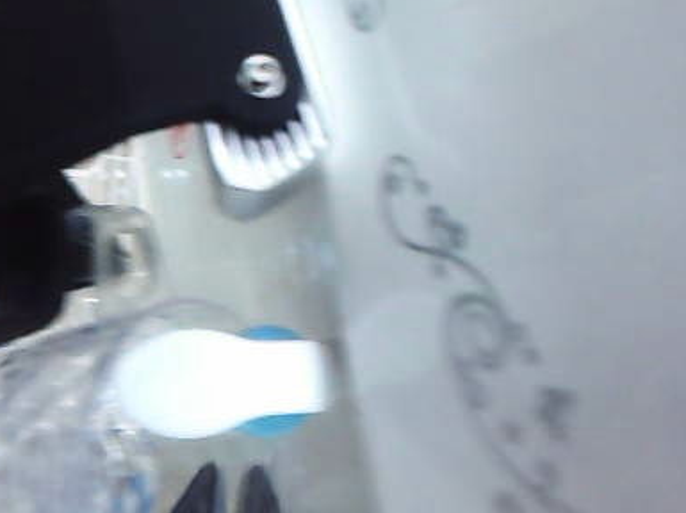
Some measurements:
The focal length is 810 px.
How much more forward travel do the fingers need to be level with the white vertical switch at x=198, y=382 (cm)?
4.9 centimetres.

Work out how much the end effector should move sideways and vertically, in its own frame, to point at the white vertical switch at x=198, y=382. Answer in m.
Left by 0.012 metres, down by 0.039 metres.

